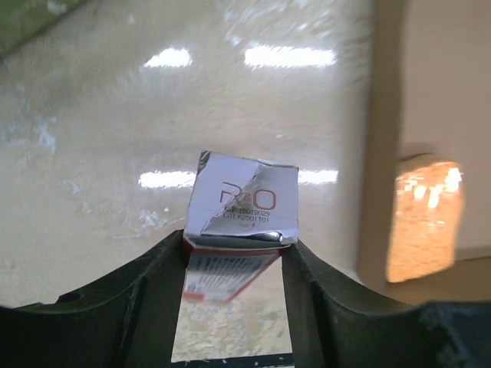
grip width for the box near [242, 214] - 4 centimetres.
camera depth of the box near [242, 214] - 12 centimetres.
